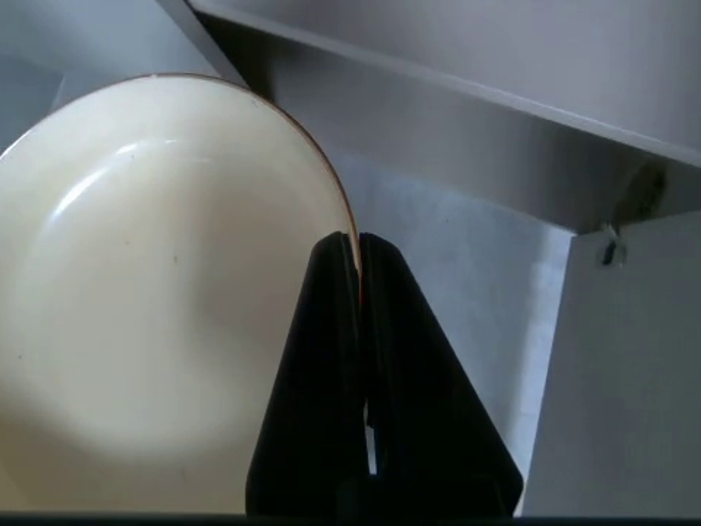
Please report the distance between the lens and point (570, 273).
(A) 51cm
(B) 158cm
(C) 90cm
A
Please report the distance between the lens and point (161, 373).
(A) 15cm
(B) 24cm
A
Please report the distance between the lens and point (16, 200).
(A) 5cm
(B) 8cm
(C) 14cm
C
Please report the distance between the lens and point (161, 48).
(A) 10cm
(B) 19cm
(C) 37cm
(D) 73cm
C
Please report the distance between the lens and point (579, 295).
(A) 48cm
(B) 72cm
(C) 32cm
A
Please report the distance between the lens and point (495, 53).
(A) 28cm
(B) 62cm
A
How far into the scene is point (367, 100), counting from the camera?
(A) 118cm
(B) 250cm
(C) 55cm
C
